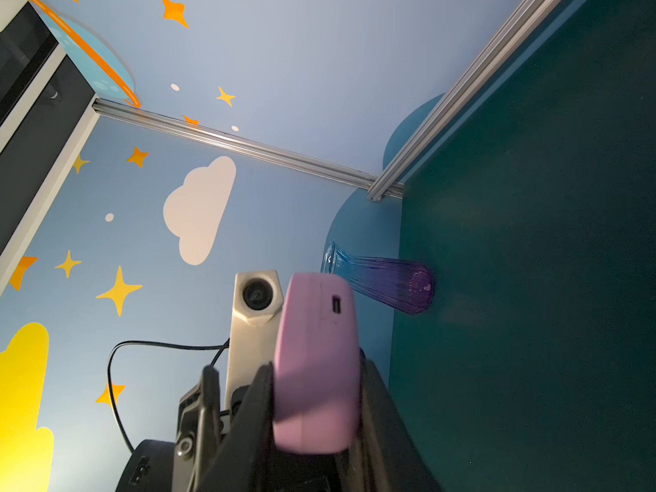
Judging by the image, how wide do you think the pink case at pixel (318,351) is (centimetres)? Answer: 2.5 centimetres
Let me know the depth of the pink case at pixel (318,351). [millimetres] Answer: 85 millimetres
